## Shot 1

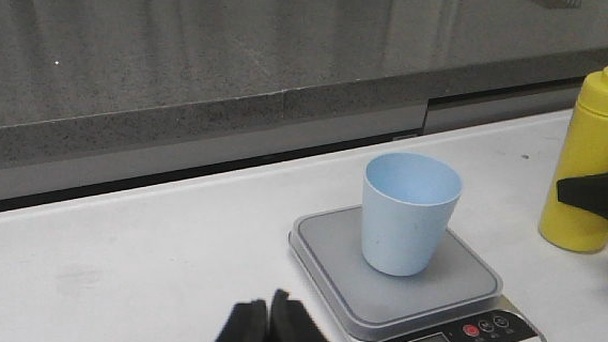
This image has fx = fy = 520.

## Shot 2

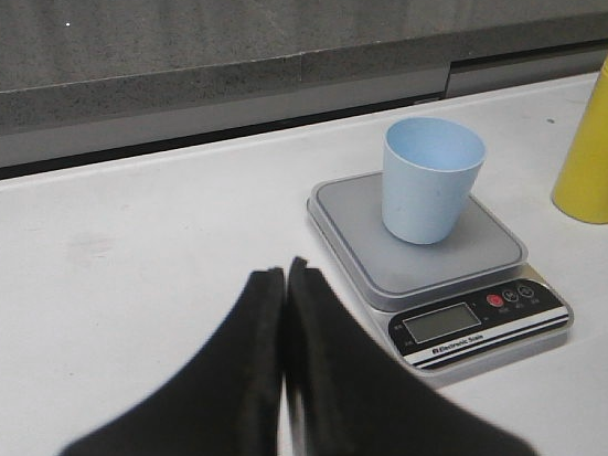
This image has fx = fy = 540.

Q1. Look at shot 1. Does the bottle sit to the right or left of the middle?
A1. Right.

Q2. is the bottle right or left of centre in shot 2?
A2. Right.

